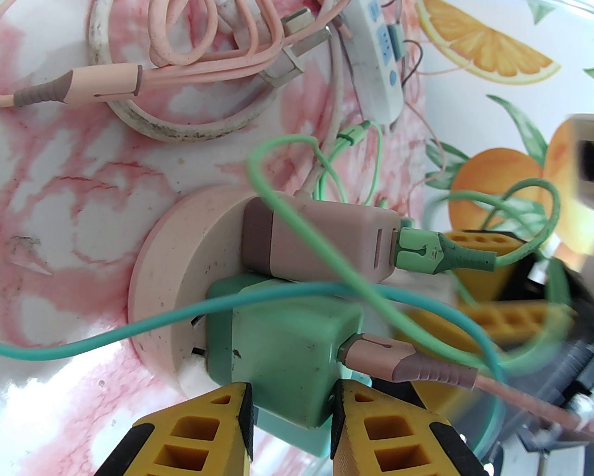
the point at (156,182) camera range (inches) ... 4.3
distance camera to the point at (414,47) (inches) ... 16.6
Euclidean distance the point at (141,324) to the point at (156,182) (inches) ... 2.0
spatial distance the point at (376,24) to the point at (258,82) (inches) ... 5.1
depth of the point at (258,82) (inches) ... 5.6
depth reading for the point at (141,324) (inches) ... 3.5
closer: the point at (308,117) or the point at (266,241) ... point at (266,241)
